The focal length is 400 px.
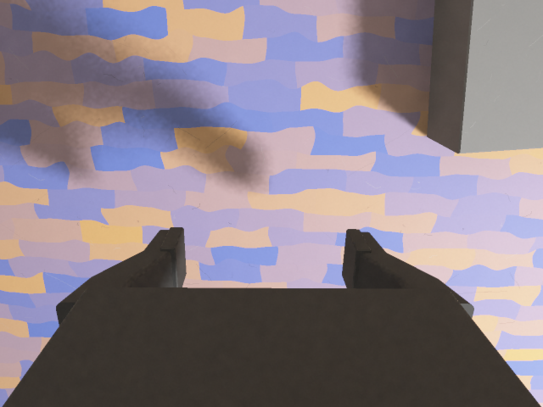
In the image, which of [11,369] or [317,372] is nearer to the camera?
[317,372]

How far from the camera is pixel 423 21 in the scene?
183mm

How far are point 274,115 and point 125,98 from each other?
0.240ft

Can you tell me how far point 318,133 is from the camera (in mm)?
201

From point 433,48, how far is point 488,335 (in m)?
0.170

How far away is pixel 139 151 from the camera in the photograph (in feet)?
0.674

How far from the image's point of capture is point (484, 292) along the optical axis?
0.757ft

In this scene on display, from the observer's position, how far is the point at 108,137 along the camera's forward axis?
203 millimetres

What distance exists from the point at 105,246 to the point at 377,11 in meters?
0.184

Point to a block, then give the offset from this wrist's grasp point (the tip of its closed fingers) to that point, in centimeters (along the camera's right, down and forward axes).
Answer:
(487, 75), offset (8.6, -7.0, -1.9)

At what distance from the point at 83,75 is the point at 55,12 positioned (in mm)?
29

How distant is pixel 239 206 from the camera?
21.5 cm

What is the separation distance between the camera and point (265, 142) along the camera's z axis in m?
0.203

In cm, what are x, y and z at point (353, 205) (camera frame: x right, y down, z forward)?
(4.4, 0.1, 21.4)

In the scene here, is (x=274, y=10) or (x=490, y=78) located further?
(x=274, y=10)

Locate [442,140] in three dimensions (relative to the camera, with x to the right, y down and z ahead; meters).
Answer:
(0.077, -0.028, 0.181)

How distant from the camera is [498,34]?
14.9 cm

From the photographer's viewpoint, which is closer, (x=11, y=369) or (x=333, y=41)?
(x=333, y=41)
